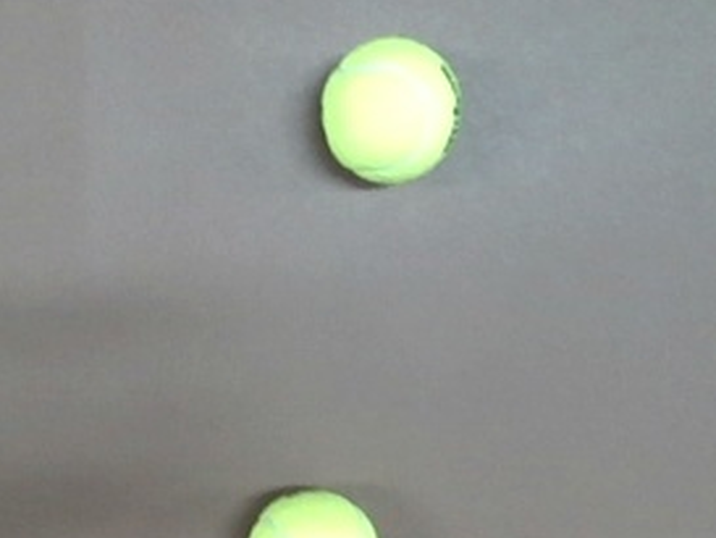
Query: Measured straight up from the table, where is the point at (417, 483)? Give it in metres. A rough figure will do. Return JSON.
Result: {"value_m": 0.00}
